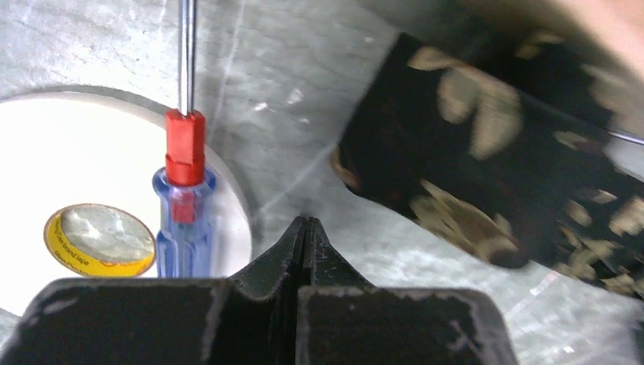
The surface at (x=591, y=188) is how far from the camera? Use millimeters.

About 165 mm.

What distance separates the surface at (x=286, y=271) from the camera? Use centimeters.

8.4 cm, roughly.

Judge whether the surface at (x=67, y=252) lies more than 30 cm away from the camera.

No.

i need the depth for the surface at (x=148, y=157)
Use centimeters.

11.8 cm from the camera.

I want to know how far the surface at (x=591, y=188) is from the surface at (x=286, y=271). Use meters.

About 0.169 m, straight-line.

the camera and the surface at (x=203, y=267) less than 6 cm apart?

No.

